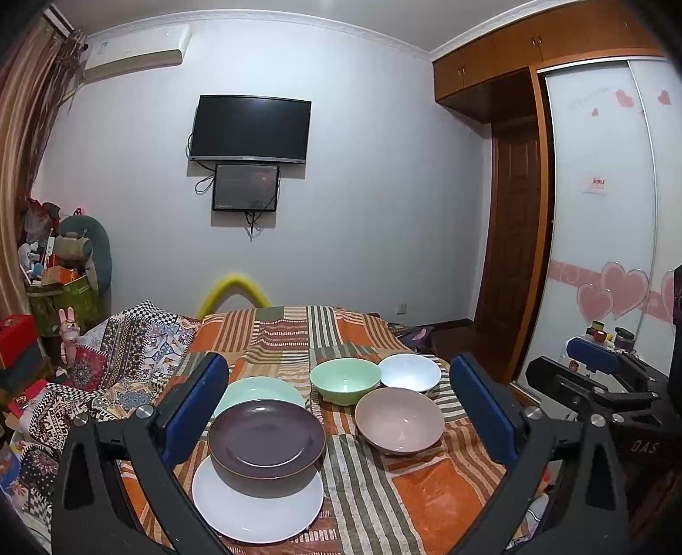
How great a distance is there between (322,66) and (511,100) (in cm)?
142.2

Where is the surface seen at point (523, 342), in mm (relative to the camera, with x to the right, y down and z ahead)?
(1031, 363, 1224)

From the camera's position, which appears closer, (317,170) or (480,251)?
(317,170)

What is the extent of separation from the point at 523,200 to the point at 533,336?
3.916 ft

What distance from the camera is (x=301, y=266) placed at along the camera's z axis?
1757 mm

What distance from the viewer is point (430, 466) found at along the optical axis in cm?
33.6

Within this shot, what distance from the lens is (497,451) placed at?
0.07m

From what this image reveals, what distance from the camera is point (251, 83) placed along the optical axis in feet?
4.40

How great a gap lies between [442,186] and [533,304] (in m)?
1.24

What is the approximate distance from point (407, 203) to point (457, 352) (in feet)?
4.08

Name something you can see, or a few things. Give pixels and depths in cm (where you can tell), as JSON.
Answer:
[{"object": "wall TV", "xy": [251, 127], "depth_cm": 137.0}, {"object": "green plate", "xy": [261, 387], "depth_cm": 52.6}, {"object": "white plate", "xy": [257, 511]}]

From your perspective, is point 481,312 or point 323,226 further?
point 481,312

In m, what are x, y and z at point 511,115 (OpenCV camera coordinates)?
(1.464, -1.392, 1.636)

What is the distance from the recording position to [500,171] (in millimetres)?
1985

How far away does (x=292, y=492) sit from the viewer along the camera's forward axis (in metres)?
0.29

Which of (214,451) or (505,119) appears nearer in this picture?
(214,451)

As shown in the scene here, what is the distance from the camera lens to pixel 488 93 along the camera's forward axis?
1406 millimetres

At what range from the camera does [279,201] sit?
161.2cm
